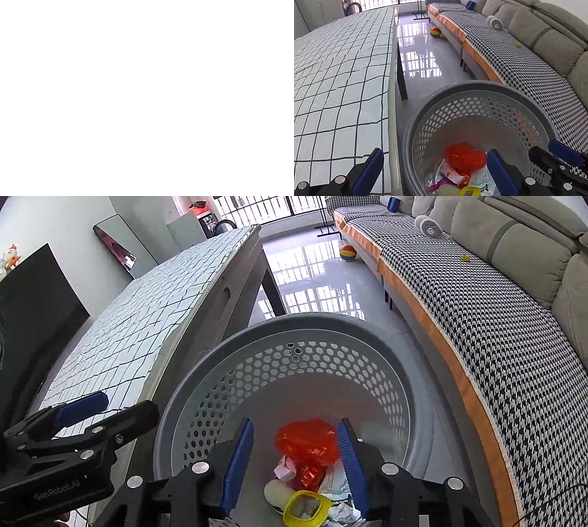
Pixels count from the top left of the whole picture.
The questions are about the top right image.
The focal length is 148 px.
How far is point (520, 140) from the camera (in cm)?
28.2
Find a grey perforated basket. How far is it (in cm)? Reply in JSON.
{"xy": [484, 91], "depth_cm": 28.0}
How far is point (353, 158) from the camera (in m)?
0.149
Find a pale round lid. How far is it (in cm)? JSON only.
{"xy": [446, 193], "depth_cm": 31.5}
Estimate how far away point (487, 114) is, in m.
0.316
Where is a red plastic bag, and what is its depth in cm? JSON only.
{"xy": [464, 157], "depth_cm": 34.8}
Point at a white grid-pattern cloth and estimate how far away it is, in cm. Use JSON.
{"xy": [315, 99], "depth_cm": 21.3}
